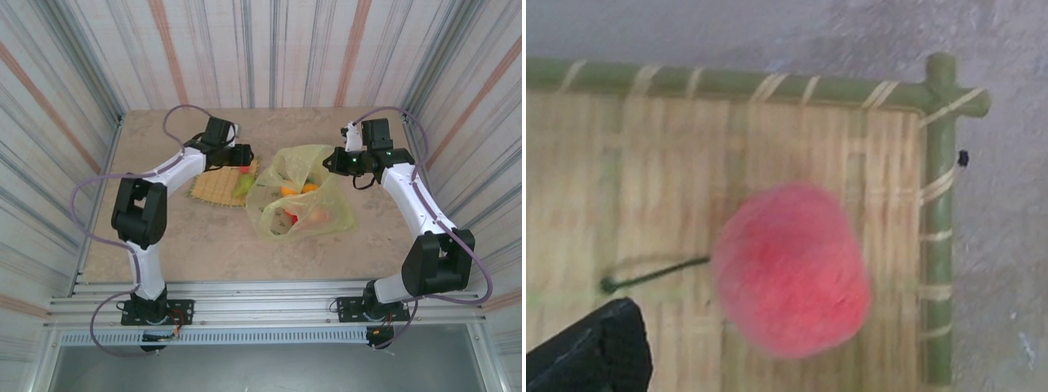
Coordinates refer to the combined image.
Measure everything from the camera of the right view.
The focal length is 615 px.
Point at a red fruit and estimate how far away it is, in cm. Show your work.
Location: (789, 266)
Edges: (718, 237), (784, 357)
Size in pixels = √((784 − 718)² + (357 − 237)²) = 137 px
Actual size ≈ 3.2 cm
Depth = focal length × actual size ÷ size in pixels = 615 × 3.2 ÷ 137 = 14.4 cm
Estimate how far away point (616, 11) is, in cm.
18.2
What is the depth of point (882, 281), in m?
0.182
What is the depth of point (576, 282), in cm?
16.1
